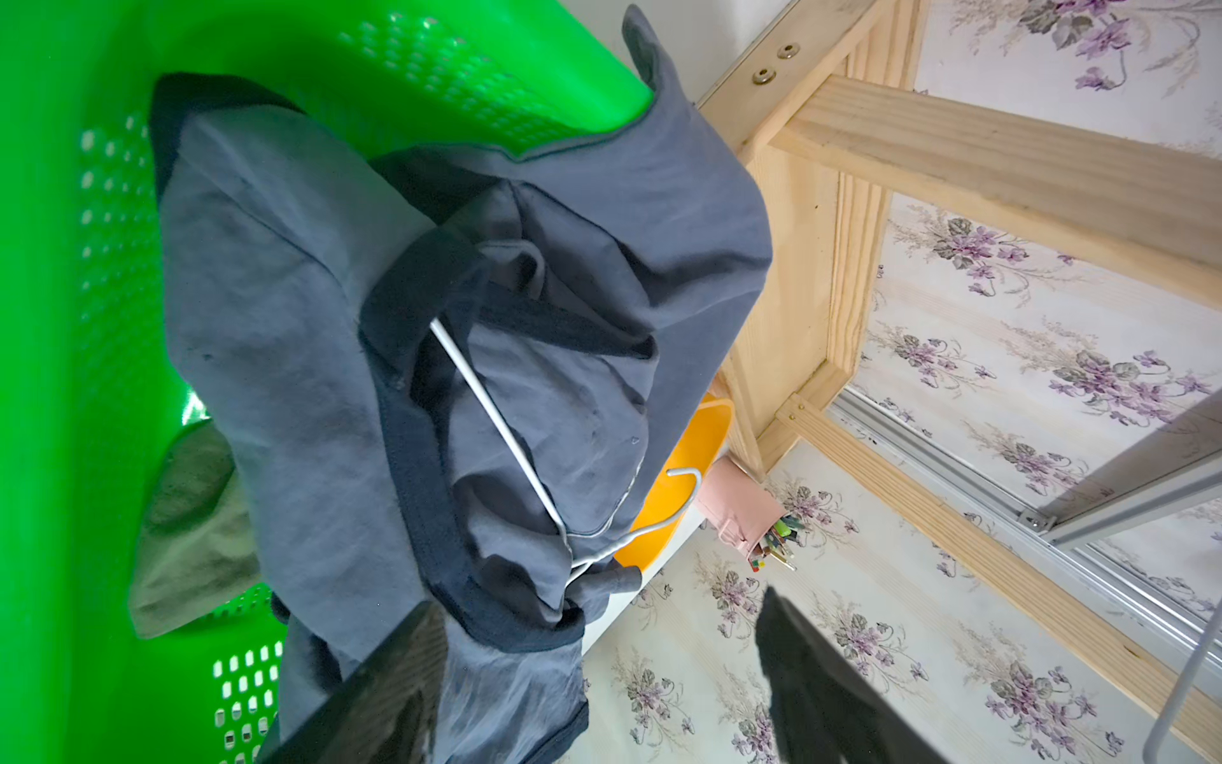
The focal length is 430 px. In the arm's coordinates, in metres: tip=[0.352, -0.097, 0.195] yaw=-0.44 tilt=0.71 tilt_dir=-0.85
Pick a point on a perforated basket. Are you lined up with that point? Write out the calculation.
Perforated basket: pixel (405, 72)
Where the gripper would land if lowered vertically: (439, 383)
Error right in the picture ≈ 0.034 m (measured in the arm's xy plane; from this camera angle, the point appears left of the landing spot)
Error up in the picture ≈ 0.075 m
Picture right, in the arm's axes = (cos(yaw), sin(yaw)) = (cos(-0.44), sin(-0.44)) = (0.905, -0.426)
Picture up, in the arm's axes = (-sin(yaw), cos(yaw)) = (0.426, 0.905)
Move = error right × picture right + error up × picture up = 0.034 × (0.905, -0.426) + 0.075 × (0.426, 0.905) = (0.063, 0.053) m
Goal = tip + move = (0.352, -0.097) + (0.063, 0.053) = (0.415, -0.044) m
Length of the move = √(0.063² + 0.053²) = 0.082 m
Lined up (within 0.02 m)? 0.082 ≥ 0.02, so no
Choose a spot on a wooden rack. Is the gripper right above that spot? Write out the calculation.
Wooden rack: pixel (816, 109)
Where the gripper would land if lowered vertically: (439, 383)
Error right in the picture ≈ 0.257 m
Error up in the picture ≈ 0.041 m
Picture right, in the arm's axes = (cos(yaw), sin(yaw)) = (cos(-0.44), sin(-0.44)) = (0.905, -0.426)
Picture up, in the arm's axes = (-sin(yaw), cos(yaw)) = (0.426, 0.905)
Move = error right × picture right + error up × picture up = 0.257 × (0.905, -0.426) + 0.041 × (0.426, 0.905) = (0.250, -0.072) m
Goal = tip + move = (0.352, -0.097) + (0.250, -0.072) = (0.602, -0.169) m
Length of the move = √(0.250² + (-0.072)²) = 0.260 m
Lined up (within 0.02 m)? 0.260 ≥ 0.02, so no
